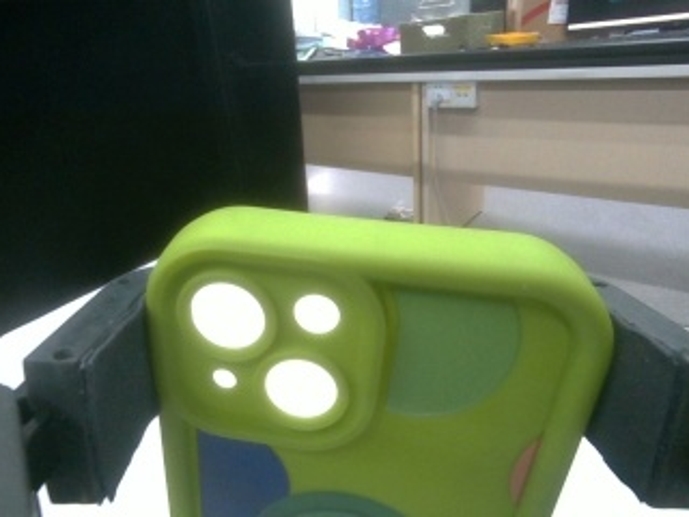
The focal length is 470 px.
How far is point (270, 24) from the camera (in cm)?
132.5
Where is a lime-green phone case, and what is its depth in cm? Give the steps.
Position in the image: (382, 350)
Opposite edges: (153, 361), (608, 361)
Size in the image = 608 − 153 = 455 px
True size ≈ 7.8 cm
Distance = focal length × true size / size in the image = 470 × 7.8 / 455 = 8.1 cm
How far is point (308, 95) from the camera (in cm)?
193.6
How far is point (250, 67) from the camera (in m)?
1.415
